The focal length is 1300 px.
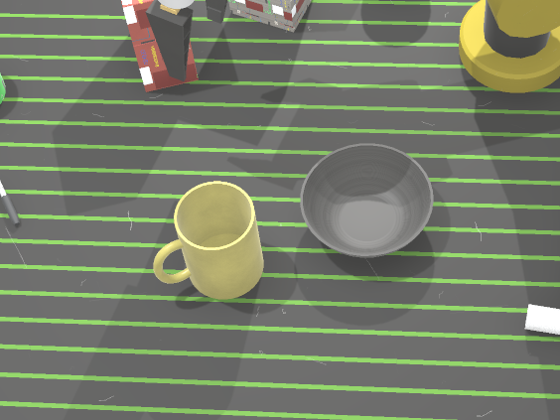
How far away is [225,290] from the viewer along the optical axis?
4.686ft

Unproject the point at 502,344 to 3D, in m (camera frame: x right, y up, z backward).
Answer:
(0.239, -0.144, -1.390)

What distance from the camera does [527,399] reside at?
1354 mm

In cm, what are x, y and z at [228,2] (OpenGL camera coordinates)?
(-6.5, 26.6, -167.3)

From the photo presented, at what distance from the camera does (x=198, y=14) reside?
1666 millimetres

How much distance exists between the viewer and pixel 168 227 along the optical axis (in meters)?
1.501

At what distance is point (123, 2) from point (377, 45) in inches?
13.04

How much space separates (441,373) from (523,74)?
387mm

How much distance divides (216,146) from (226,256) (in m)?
0.226

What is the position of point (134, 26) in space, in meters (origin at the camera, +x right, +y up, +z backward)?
(-0.167, 0.211, -1.502)

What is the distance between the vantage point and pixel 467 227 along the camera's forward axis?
57.86 inches

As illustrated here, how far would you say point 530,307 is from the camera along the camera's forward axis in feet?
4.536

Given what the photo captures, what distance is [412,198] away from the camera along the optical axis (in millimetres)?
1475

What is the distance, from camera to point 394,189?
1492 mm

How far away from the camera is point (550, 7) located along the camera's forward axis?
57.11 inches
